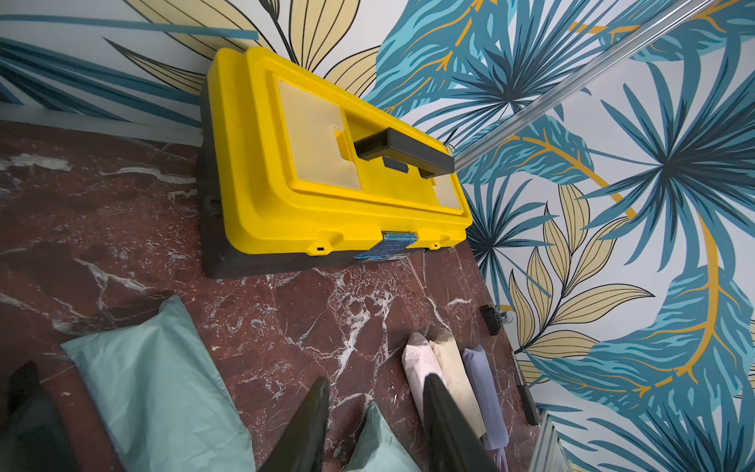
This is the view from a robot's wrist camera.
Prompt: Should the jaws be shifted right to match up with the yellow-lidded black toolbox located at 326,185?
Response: no

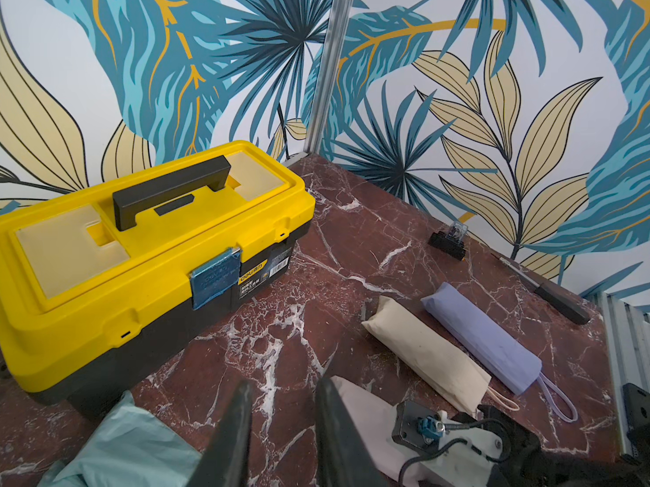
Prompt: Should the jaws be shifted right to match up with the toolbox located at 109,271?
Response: no

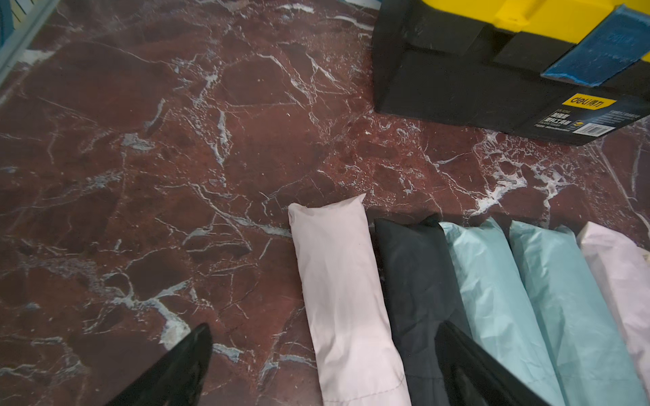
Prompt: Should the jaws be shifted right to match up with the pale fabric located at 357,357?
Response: yes

